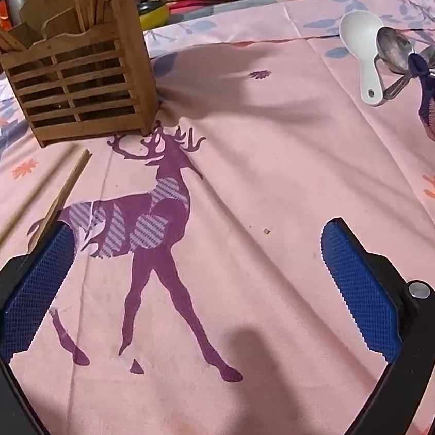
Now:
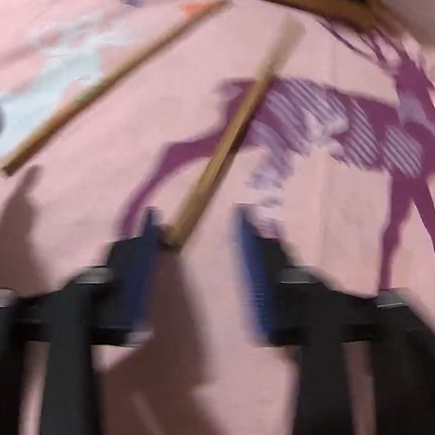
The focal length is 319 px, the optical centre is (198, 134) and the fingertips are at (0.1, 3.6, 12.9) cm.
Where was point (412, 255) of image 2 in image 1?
[152, 311]
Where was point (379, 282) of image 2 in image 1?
[123, 339]
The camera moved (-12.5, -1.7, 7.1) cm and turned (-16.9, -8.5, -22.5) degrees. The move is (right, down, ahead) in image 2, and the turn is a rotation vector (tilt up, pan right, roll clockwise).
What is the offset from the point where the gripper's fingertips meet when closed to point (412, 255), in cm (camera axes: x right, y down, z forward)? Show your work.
Match in image 1: (152, 311)
Lens distortion: too large to triangulate
Depth ≈ 11.3 cm
Right of the camera ≈ 9.7 cm
Down from the camera ≈ 5.5 cm
From the fingertips = (right, down, depth) - fingertips = (9.7, 5.5, 11.3) - (0.1, 3.6, 12.9) = (9.6, 1.9, -1.6) cm
Is that point where the fingertips would close? no
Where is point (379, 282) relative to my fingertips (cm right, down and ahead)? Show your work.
Match in image 1: (123, 339)
Lens distortion: too large to triangulate
Depth ≈ 10.8 cm
Right of the camera ≈ 7.6 cm
Down from the camera ≈ 6.2 cm
From the fingertips = (right, down, depth) - fingertips = (7.6, 6.2, 10.8) - (0.1, 3.6, 12.9) = (7.5, 2.6, -2.1) cm
Is that point where the fingertips would close? no
